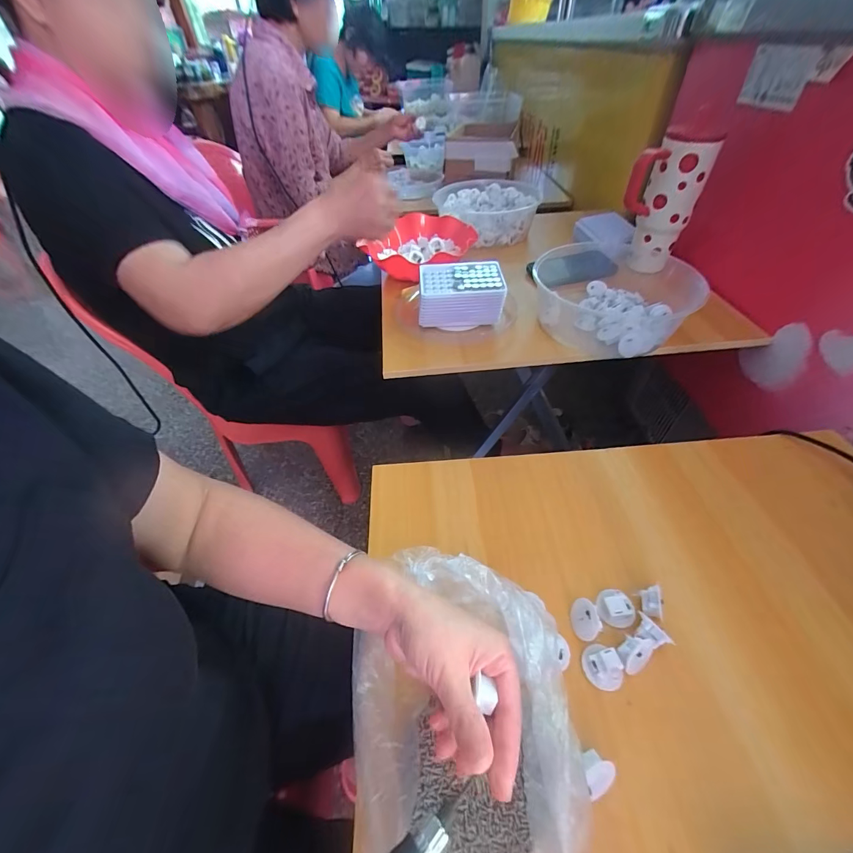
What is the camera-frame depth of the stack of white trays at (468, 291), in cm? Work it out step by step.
Edges: (419, 294), (507, 294)
Physical span across the view: about 14.4 cm
Span in the image = 507 - 419 = 88 px
Focal length: about 370 px
Depth = focal length * physical span / span in the image = 370 * 14.4 / 88 = 60.5 cm
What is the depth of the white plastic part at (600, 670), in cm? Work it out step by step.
Edges: (602, 645), (602, 691)
Physical span across the view: about 3.9 cm
Span in the image = 691 - 645 = 46 px
Depth = focal length * physical span / span in the image = 370 * 3.9 / 46 = 31.4 cm
